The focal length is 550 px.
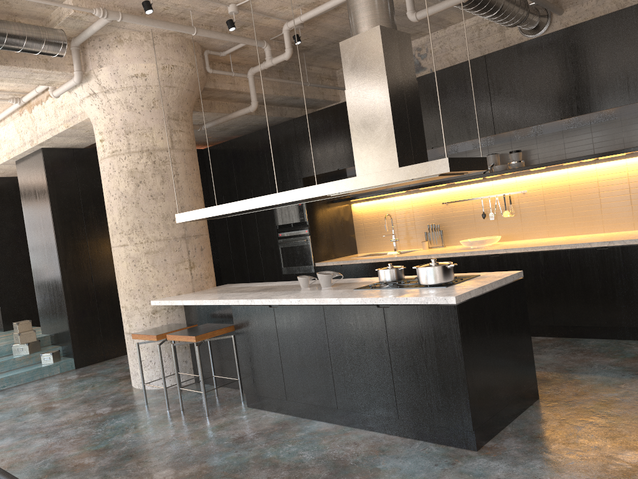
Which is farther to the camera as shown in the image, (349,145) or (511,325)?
(349,145)

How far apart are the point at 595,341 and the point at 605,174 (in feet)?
6.33

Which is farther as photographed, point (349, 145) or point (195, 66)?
point (349, 145)

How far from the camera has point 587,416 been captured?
361 centimetres

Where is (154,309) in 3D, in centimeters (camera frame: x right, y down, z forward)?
(-173, 74, 582)

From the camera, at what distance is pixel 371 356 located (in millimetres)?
3783

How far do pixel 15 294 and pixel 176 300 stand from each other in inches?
214

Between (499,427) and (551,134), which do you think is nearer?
(499,427)

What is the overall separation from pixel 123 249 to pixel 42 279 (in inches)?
111

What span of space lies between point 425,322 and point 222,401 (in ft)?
7.98

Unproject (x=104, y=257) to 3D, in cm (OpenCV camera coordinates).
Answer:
(-307, 25, 791)

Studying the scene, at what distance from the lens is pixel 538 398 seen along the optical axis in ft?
13.3

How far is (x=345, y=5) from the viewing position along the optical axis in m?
5.98

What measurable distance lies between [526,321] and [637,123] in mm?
3200

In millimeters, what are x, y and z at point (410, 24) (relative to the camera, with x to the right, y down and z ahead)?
(1147, -2678, 6894)

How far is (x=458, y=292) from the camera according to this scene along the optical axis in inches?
134

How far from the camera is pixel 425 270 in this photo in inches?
150

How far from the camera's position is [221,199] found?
914 cm

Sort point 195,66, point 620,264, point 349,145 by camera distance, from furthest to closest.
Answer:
point 349,145, point 195,66, point 620,264

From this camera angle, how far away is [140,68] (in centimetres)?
559

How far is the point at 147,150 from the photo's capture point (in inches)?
228

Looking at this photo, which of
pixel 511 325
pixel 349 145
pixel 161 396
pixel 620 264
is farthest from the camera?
pixel 349 145

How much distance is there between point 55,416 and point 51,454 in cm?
114
